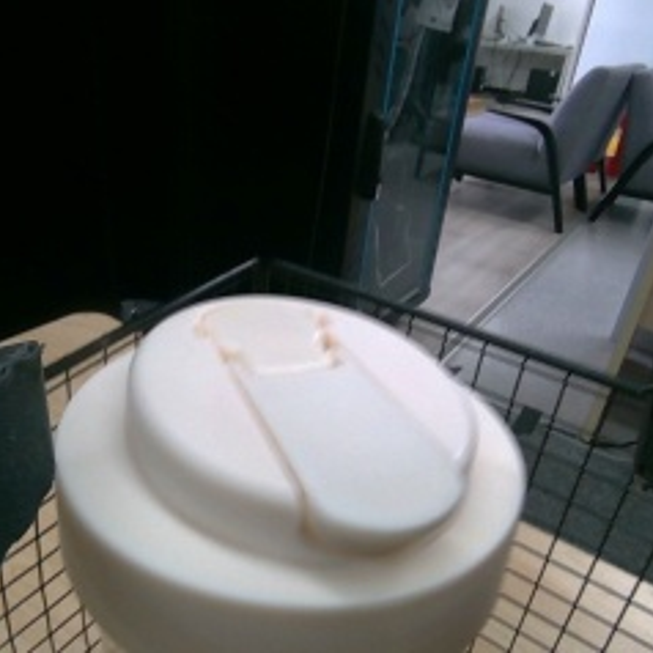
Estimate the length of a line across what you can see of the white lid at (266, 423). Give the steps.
Physical span ~ 5.6 cm
Edges: (129, 401), (470, 457)
Span in pixels = sqrt((470 - 129)**2 + (457 - 401)**2) = 346 px
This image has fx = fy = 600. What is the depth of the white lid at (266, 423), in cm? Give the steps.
Distance = focal length * physical span / span in pixels = 600 * 5.6 / 346 = 9.7 cm
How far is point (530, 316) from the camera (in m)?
2.053
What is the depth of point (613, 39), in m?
4.163
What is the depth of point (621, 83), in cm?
297.3
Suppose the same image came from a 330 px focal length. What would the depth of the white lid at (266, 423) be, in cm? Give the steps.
Distance = focal length * physical span / span in pixels = 330 * 5.6 / 346 = 5.3 cm
